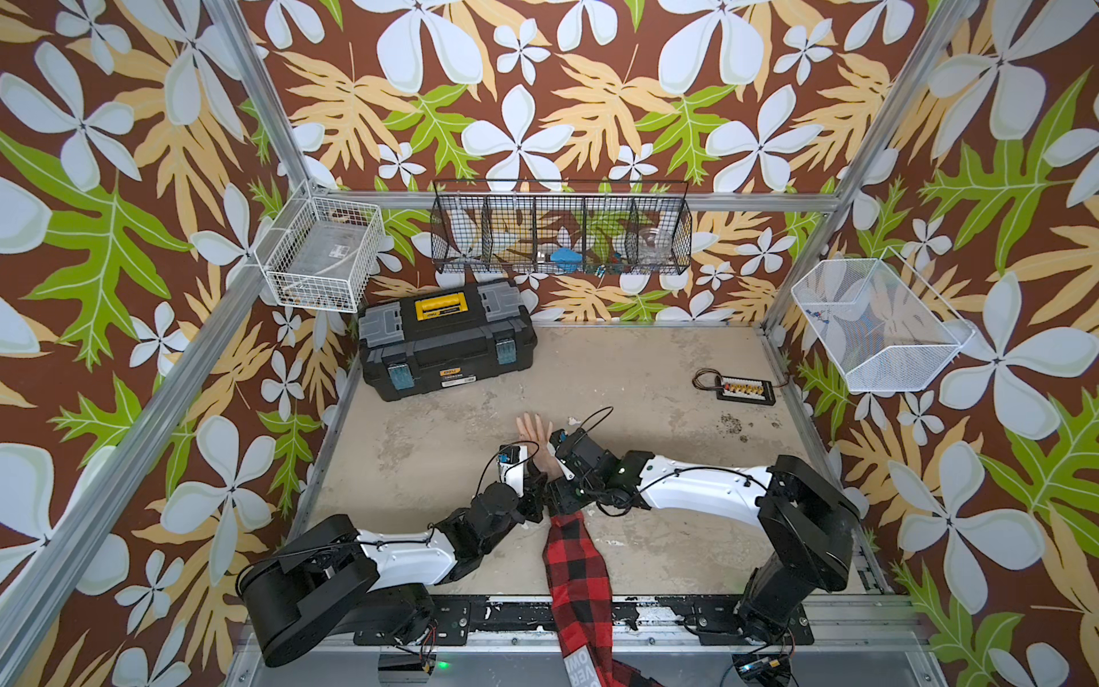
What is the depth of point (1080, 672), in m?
0.515
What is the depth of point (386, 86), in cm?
78.6
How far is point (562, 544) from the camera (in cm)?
79.6
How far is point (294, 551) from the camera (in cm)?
46.0
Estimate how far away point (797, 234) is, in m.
1.041
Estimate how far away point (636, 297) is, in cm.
120.3
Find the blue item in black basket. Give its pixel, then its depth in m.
(568, 260), 0.958 m
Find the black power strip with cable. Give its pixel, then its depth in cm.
(746, 390), 107.0 cm
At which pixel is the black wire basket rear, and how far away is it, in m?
(517, 227), 0.995 m
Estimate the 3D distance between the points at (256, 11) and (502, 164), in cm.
46.8
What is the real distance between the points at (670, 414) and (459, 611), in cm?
63.3
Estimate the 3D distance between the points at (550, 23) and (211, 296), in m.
0.721
